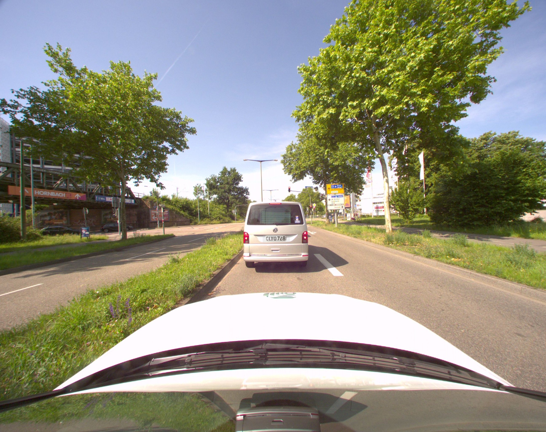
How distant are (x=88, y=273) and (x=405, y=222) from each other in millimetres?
26673

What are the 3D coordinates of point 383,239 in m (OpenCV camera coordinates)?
(5.00, 1.15, 9.57)

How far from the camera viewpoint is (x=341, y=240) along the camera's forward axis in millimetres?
12402

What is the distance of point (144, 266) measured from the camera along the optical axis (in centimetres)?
692

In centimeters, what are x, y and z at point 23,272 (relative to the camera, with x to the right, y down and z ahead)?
(-918, 205, 740)

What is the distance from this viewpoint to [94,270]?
6.87 metres

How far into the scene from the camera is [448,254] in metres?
6.43

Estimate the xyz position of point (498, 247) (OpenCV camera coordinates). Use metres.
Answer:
(8.28, 1.20, 7.63)

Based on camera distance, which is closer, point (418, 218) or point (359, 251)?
point (359, 251)

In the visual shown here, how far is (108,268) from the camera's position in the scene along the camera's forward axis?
7.02 meters

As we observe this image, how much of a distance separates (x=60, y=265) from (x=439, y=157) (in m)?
19.3

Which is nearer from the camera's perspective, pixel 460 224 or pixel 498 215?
pixel 498 215

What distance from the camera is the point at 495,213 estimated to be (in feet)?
44.1

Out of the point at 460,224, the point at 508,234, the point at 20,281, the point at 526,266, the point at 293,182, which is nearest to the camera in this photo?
the point at 526,266

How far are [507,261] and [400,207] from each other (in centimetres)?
1918

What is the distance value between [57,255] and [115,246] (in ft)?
8.84

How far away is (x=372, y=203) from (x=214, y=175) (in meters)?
58.9

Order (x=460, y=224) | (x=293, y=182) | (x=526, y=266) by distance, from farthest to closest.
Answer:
(x=293, y=182)
(x=460, y=224)
(x=526, y=266)

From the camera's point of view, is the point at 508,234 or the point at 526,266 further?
the point at 508,234

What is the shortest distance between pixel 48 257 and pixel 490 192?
24380mm

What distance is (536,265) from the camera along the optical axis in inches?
170

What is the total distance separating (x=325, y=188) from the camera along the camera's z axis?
26.8 meters

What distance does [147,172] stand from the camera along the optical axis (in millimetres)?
19190
